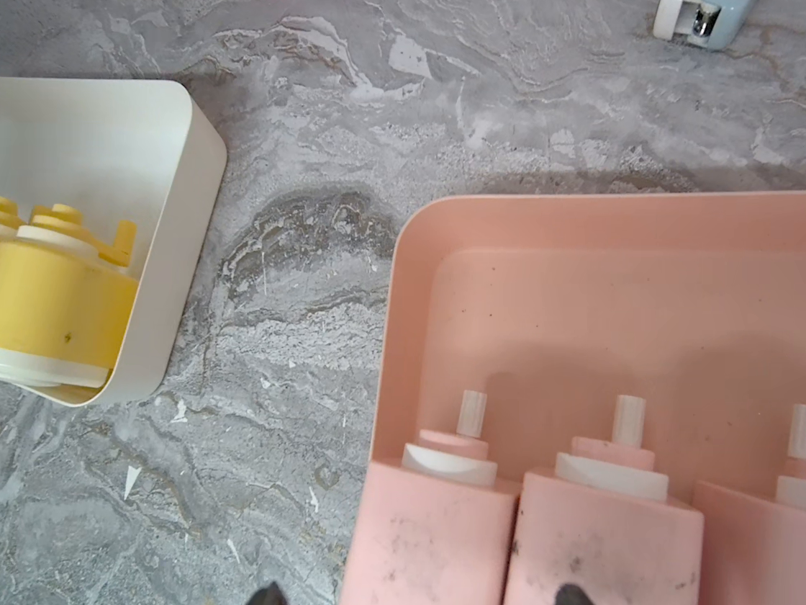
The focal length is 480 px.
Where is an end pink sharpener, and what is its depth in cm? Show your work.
Pixel: (424, 544)
Edges: (354, 532), (508, 555)
Apparent size = √((508 − 354)² + (555 − 532)²) = 156 px
Physical size ≈ 5.2 cm
Depth = focal length × physical size / apparent size = 480 × 5.2 / 156 = 16.0 cm
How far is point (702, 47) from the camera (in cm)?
23.7
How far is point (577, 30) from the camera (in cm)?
26.3
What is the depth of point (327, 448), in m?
0.26
